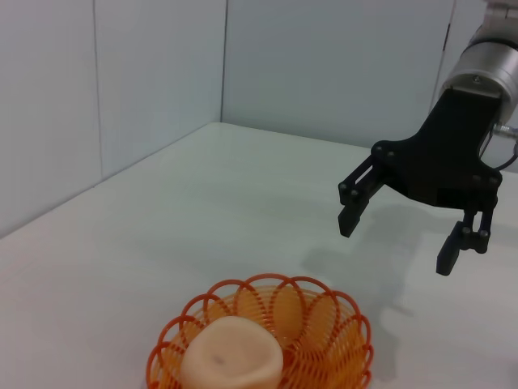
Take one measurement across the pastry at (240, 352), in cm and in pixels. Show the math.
Real span ≈ 6.1 cm
Edge pixels: (184, 352), (282, 352)
Apparent span = 282 - 184 = 98 px
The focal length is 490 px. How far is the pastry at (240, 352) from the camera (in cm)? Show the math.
Depth = focal length · real span / apparent span = 490 · 6.1 / 98 = 30.5 cm
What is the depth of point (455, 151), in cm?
36.9
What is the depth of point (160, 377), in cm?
30.8
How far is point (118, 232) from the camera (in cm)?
54.5
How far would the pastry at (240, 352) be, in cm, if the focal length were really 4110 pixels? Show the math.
Depth = focal length · real span / apparent span = 4110 · 6.1 / 98 = 255.8 cm
